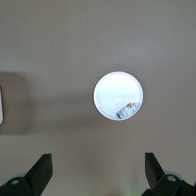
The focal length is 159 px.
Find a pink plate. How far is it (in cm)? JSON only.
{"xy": [114, 92], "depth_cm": 60.6}
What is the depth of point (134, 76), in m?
0.60
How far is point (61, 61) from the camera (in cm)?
59.4
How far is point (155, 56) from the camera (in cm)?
58.4
